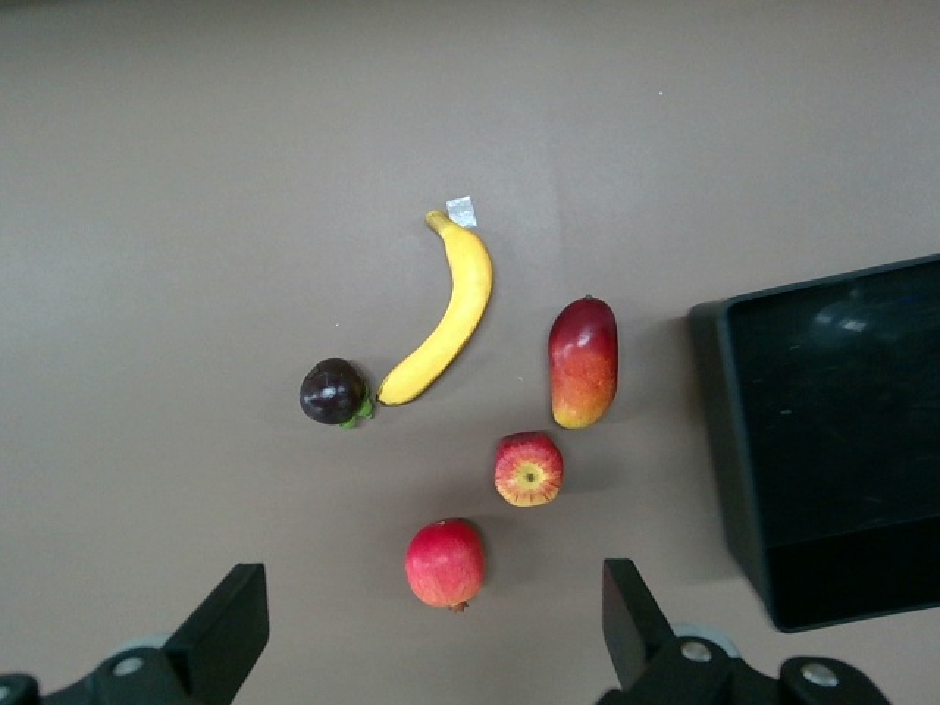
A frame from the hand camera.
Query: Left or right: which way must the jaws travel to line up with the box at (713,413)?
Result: right
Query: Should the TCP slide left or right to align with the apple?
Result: right
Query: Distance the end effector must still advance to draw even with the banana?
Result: ~39.9 centimeters
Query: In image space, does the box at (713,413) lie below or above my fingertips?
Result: above
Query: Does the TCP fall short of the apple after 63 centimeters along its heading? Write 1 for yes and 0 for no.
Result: 0
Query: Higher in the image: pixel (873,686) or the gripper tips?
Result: the gripper tips
